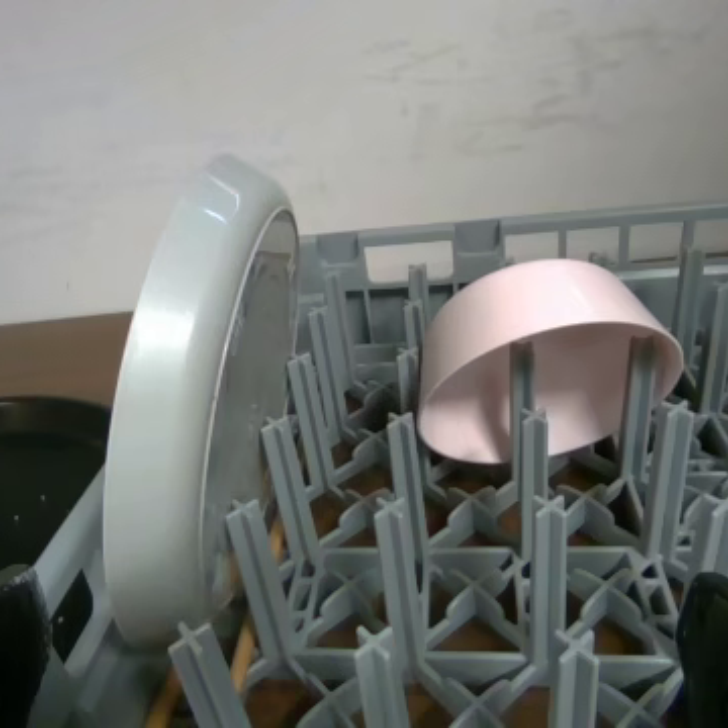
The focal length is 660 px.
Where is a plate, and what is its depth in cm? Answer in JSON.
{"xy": [189, 405], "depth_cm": 19.0}
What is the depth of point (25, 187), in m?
0.598
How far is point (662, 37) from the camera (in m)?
0.519
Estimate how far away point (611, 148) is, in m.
0.561
